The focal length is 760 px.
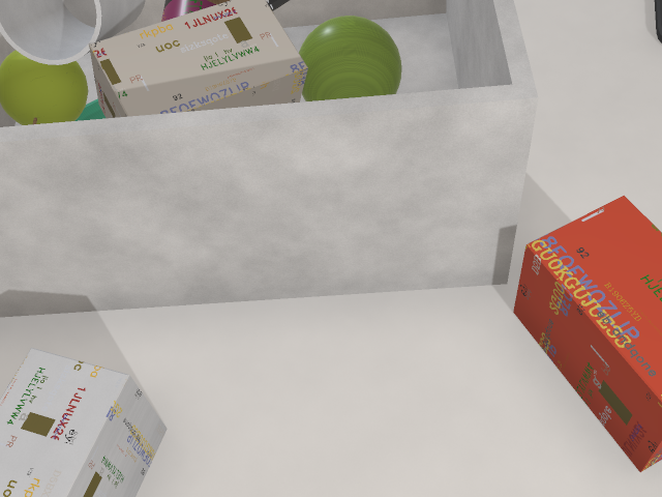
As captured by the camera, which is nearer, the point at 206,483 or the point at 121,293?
the point at 206,483

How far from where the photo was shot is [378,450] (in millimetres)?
454

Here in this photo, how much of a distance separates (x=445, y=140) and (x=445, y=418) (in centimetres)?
17.3

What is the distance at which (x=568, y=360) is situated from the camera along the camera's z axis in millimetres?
454

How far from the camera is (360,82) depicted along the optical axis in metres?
0.554

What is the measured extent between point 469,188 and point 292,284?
143mm

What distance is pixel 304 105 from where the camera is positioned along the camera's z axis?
0.389 meters

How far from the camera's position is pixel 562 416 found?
1.495ft

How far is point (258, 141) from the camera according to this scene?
1.305ft

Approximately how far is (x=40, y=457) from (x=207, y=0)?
0.369 m

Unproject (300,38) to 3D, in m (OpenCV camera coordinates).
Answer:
(-0.027, -0.188, 0.680)

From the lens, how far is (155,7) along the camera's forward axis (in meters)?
0.671

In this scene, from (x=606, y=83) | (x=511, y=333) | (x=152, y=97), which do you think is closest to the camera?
(x=152, y=97)

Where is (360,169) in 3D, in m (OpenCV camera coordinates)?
(0.016, -0.044, 0.417)

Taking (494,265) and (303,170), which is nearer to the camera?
(303,170)

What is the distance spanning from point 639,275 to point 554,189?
0.493 feet

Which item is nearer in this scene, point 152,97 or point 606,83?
point 152,97

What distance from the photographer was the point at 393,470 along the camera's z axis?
44.7cm

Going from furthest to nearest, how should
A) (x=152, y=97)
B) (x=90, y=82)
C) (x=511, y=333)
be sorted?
(x=90, y=82), (x=511, y=333), (x=152, y=97)

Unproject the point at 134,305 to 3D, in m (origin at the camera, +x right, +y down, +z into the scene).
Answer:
(-0.137, 0.040, 0.528)

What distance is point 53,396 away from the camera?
1.345ft

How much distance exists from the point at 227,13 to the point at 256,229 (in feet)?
0.467

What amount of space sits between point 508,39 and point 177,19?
0.207 m
